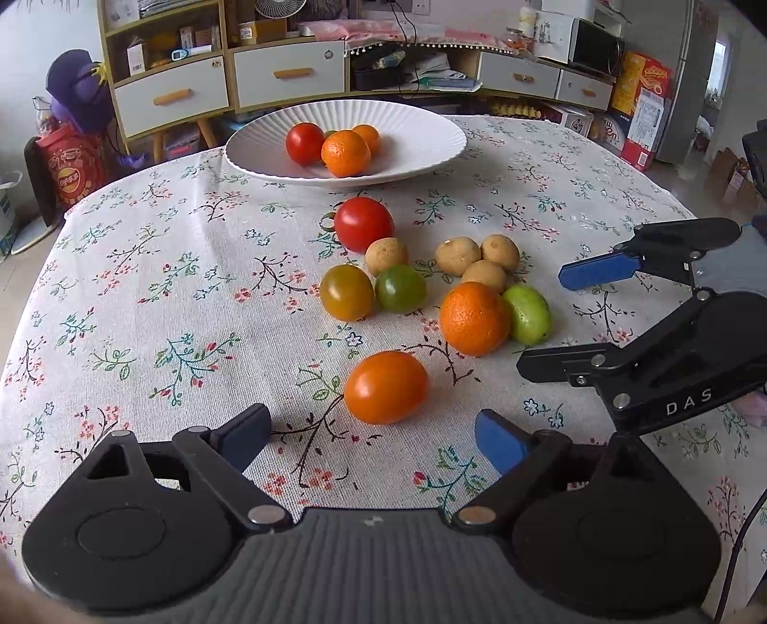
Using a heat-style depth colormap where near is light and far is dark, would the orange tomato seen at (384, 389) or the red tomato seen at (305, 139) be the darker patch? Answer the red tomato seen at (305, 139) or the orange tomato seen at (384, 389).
The red tomato
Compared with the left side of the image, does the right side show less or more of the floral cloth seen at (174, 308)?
Less
